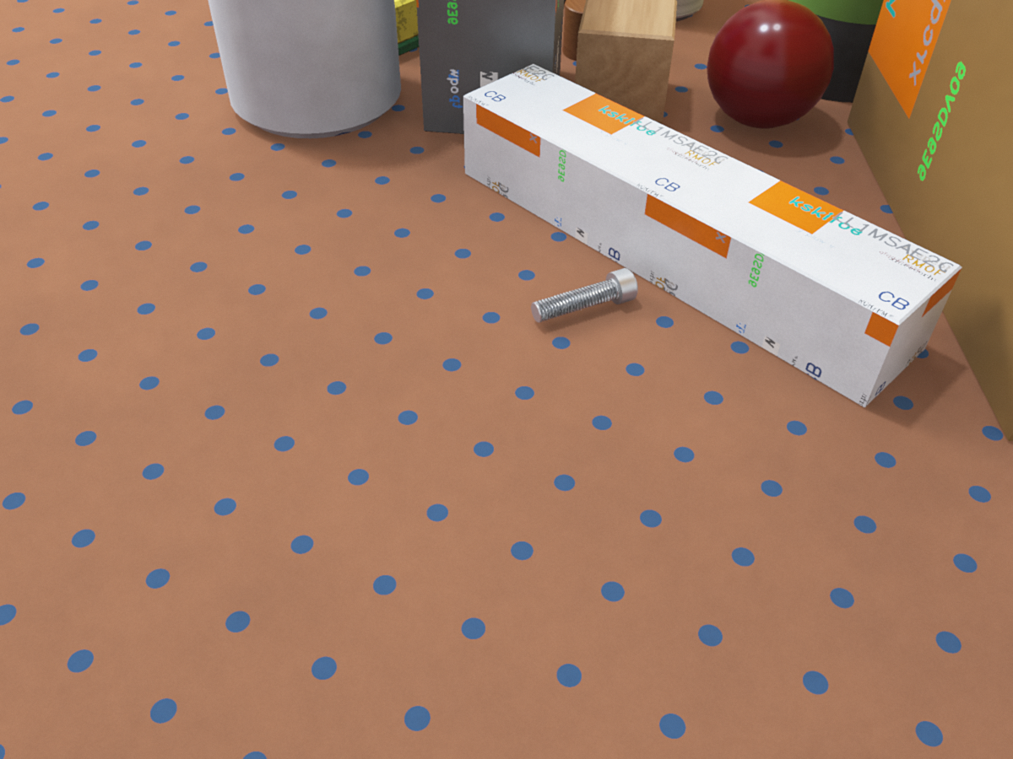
Please verify whether the lens is less than 80cm from the ball at [770, 63].
yes

Now determine: the bolt at [588, 296] or the block at [627, 52], which is farther from the camera?
block

If I'm looking through this camera, how far away is the box at [711, 230]? [centimetres] Digits only.
32.1

So how far away from us is pixel [452, 40] in this picture? [centimetres] Digits only.
40.3

Say which is more distant from the camera: pixel [800, 26] or pixel [967, 740].
pixel [800, 26]

How far into the scene is pixel [780, 242], counting from the camera? [centimetres] Digits only.
31.3

Am I right that pixel [728, 487] is closer to the camera than pixel [32, 182], or not?
yes

Estimate the camera's range to pixel [988, 368]. [centimetres] Digits only.
31.4

